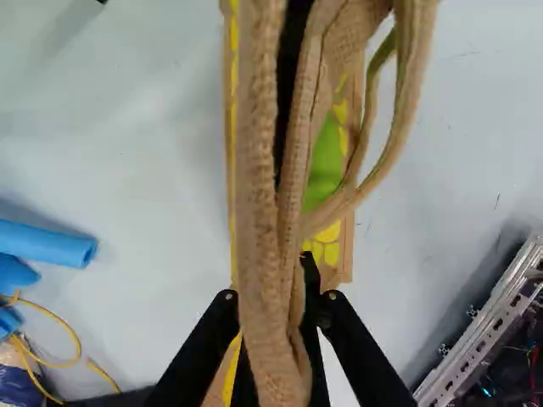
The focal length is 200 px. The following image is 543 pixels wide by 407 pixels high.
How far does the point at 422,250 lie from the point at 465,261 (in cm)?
9.2

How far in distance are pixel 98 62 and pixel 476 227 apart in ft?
2.424

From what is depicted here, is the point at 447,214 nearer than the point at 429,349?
Yes

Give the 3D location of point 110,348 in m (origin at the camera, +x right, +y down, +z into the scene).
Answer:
(-0.392, 0.318, 0.461)

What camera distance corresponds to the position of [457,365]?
369 mm

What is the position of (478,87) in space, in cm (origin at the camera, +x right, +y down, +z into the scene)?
(33.4, -20.7, 32.7)

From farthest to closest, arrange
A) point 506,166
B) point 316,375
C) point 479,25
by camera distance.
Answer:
point 506,166 → point 479,25 → point 316,375

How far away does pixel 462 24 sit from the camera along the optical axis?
1.003 ft

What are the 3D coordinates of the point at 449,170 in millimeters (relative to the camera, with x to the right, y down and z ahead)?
(305, -74, 359)

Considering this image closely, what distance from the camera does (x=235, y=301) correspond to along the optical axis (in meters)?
0.123

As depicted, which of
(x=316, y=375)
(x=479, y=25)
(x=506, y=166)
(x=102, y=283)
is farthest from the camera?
(x=102, y=283)

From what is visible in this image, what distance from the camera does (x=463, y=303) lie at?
41.7 cm

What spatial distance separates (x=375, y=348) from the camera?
9.6 centimetres

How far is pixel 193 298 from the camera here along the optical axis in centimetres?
42.5

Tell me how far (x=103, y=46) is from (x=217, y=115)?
0.717 ft

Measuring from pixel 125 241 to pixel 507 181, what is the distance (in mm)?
734

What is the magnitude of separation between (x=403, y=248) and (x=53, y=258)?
0.647 m

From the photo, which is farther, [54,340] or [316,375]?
[54,340]

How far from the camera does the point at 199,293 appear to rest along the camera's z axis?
422mm

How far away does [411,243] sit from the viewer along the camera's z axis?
1.283 feet

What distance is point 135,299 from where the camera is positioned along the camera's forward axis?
0.430 m

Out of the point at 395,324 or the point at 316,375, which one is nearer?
the point at 316,375

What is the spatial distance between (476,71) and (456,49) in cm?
5.1
